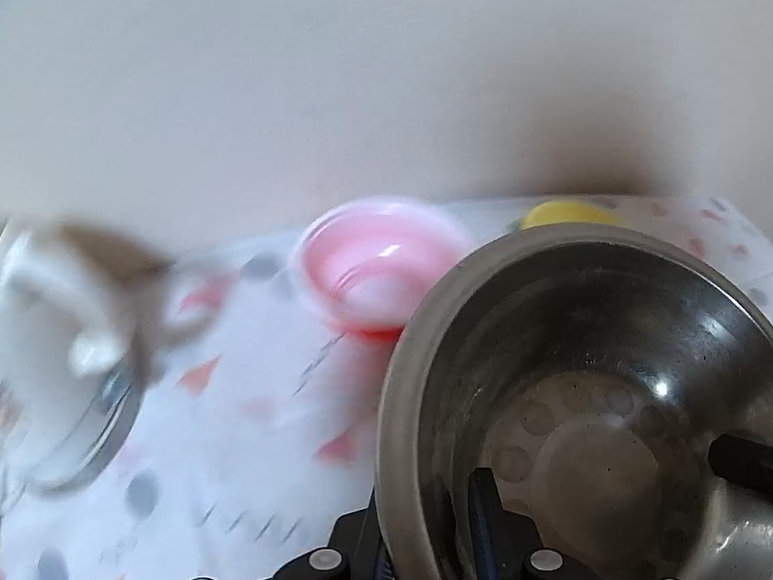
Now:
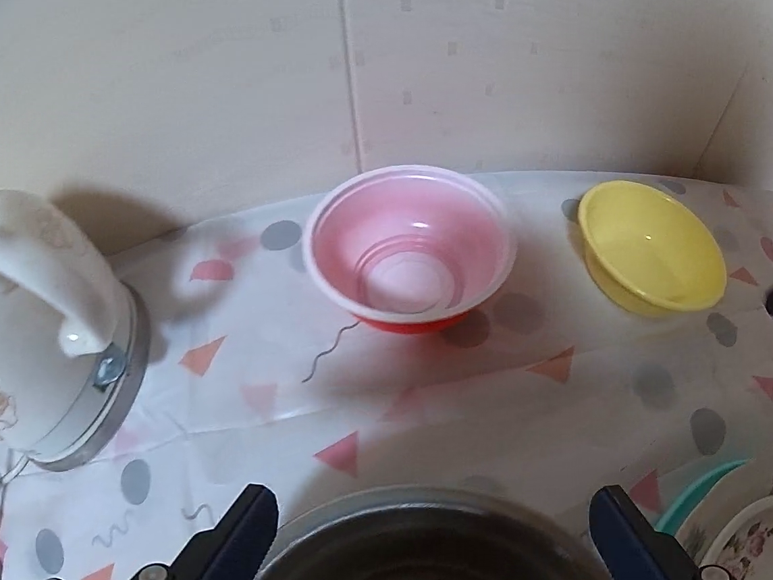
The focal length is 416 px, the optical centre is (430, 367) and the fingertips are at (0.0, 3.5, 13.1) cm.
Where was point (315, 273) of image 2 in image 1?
[301, 293]
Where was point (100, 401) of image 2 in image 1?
[102, 424]
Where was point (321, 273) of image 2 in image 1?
[312, 292]
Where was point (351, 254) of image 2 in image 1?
[331, 277]
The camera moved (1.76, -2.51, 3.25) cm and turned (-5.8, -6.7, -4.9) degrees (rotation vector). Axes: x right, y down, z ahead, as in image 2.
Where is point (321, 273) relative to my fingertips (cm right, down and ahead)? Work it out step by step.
Match in image 1: (312, 292)
Lens distortion: small
Without the rotation = (312, 292) rotated by (5.8, 6.7, 4.9) degrees = (369, 242)
Disparity in x = 369 - 321 = 48 px
Pixels from centre = 369 - 430 = -61 px
Depth = (focal length * move right - pixels from centre * move ahead) / disparity = (416 * 1.76 - (-61) * 3.25) / 48 = (732.16 - (-198.25)) / 48 = 930.41 / 48 = 19.4 cm
Right of the camera ≈ -5.3 cm
Down from the camera ≈ -4.6 cm
Offset = (right, down, depth) - fingertips = (-5.3, -4.6, 19.4) - (0.0, 3.5, 13.1) = (-5.3, -8.1, 6.3) cm
If I closed now, would that point be between the fingertips? no
